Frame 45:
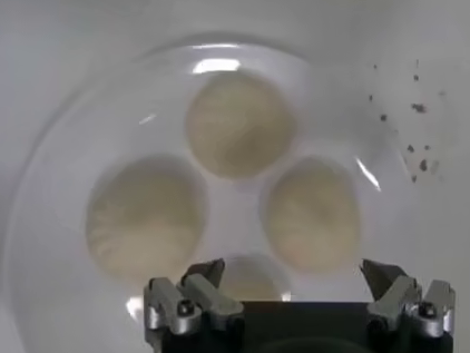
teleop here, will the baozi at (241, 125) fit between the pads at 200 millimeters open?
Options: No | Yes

Yes

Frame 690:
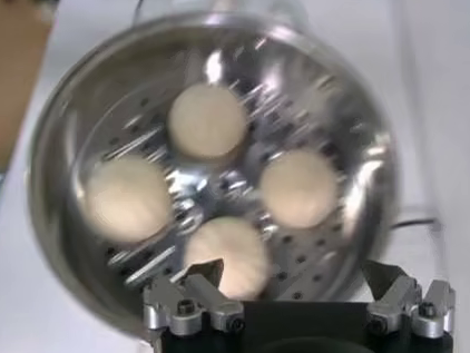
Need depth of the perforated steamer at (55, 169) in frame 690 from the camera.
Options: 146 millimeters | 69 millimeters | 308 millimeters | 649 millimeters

308 millimeters

